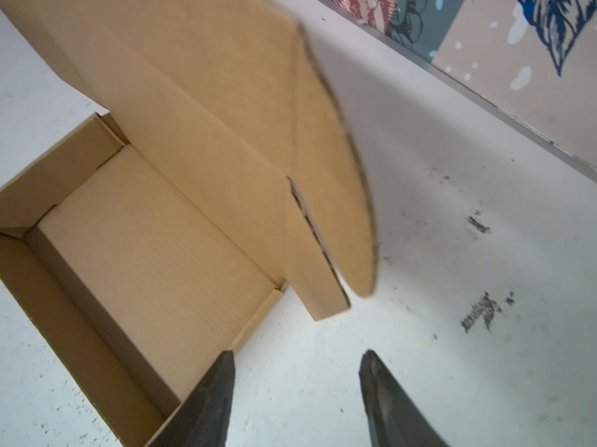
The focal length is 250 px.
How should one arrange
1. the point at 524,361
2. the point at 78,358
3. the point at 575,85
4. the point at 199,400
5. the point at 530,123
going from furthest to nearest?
the point at 530,123
the point at 575,85
the point at 524,361
the point at 78,358
the point at 199,400

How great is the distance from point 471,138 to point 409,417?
363 millimetres

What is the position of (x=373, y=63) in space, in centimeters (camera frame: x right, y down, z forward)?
(11.0, -21.8, 36.6)

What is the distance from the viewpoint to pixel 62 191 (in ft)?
0.98

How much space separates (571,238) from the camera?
0.952 ft

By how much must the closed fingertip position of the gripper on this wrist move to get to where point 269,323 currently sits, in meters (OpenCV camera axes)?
(-0.031, 0.049, 0.172)

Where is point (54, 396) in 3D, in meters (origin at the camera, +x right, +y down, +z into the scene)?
(-0.244, 0.161, 0.251)

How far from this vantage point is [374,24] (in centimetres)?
41.0

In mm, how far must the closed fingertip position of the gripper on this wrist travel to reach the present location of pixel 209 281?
208

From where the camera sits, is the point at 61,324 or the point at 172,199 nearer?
the point at 61,324

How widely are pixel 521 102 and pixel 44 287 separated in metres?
0.61

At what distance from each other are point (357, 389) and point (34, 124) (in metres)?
0.52

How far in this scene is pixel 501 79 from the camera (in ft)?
1.12

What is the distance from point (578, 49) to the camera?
27.9 centimetres

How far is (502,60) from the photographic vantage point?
0.33 meters

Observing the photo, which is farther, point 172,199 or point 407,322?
point 172,199

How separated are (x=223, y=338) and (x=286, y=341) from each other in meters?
0.07

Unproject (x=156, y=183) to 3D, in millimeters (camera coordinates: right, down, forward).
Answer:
(-178, -47, 313)

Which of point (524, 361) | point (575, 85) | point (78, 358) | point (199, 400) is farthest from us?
point (575, 85)

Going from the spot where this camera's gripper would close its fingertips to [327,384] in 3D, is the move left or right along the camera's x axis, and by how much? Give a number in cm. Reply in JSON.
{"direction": "right", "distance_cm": 2.8}

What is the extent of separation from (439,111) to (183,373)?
428mm

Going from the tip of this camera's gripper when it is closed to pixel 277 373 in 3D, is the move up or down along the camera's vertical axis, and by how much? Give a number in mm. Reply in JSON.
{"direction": "down", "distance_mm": 91}

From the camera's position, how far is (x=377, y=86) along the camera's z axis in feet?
1.16

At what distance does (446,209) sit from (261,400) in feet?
0.93

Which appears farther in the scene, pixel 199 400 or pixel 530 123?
pixel 530 123

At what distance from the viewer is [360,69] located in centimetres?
36.3

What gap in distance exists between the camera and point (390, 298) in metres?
0.27
